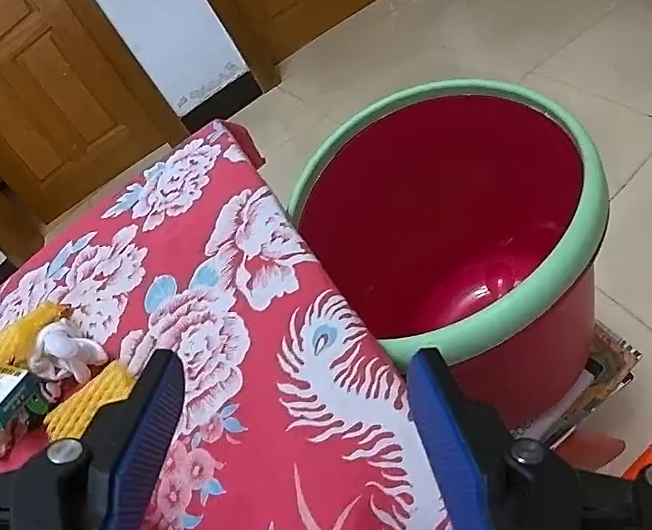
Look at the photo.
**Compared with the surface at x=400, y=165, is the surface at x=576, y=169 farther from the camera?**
no

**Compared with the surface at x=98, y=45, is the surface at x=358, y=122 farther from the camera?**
no

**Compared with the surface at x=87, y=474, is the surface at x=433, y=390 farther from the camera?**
yes

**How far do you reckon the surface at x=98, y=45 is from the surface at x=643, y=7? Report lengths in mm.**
approx. 2119mm

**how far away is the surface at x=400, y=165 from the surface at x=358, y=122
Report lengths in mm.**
approx. 57mm

